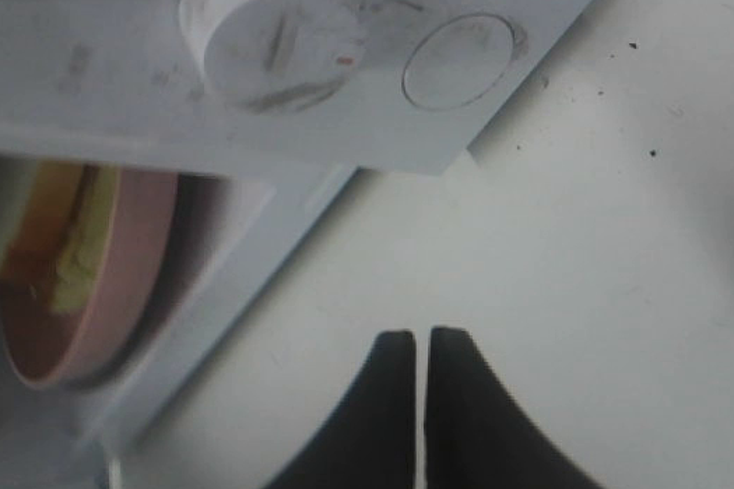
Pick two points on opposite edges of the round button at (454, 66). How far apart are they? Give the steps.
True size: about 3.4 cm
Endpoints: (416, 105), (500, 21)
Apparent size = sqrt((500 - 416)^2 + (105 - 21)^2) = 119 px
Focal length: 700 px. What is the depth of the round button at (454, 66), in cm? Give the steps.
Distance = focal length * true size / apparent size = 700 * 3.4 / 119 = 20.0 cm
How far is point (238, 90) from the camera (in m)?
0.150
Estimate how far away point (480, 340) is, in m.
0.247
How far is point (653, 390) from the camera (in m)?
0.199
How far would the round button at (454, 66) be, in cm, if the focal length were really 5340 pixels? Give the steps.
Distance = focal length * true size / apparent size = 5340 * 3.4 / 119 = 152.6 cm
